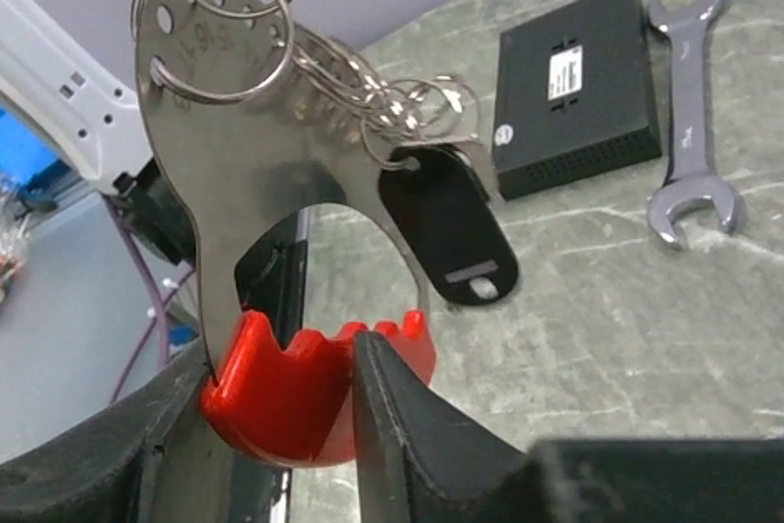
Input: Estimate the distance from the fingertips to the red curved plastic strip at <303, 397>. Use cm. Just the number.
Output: 1.9
